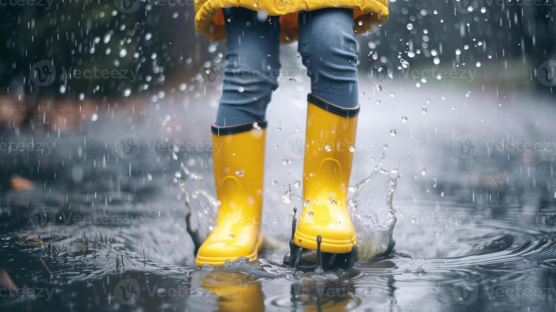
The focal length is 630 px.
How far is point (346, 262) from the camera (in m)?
0.918
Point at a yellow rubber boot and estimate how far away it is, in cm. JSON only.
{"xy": [327, 178], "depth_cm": 98.3}
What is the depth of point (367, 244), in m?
0.979
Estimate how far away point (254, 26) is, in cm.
100.6
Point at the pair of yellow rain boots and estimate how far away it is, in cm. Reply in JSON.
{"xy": [316, 186], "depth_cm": 98.2}
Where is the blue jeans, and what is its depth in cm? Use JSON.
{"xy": [265, 61], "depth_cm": 101.7}
